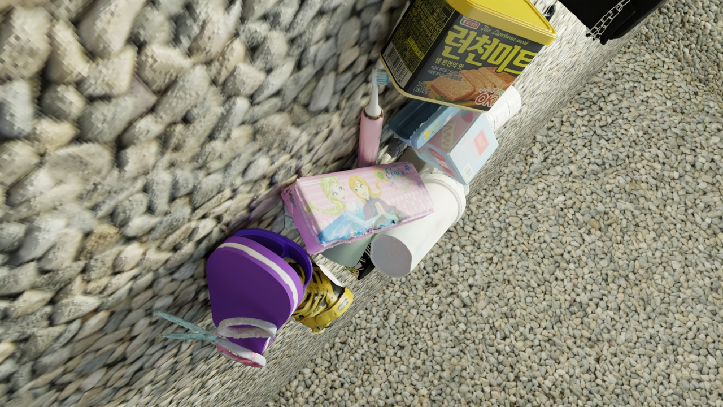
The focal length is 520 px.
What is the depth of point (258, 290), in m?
0.57
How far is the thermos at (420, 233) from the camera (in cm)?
81.8
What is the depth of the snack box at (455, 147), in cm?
71.1
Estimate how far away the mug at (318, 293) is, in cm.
99.5
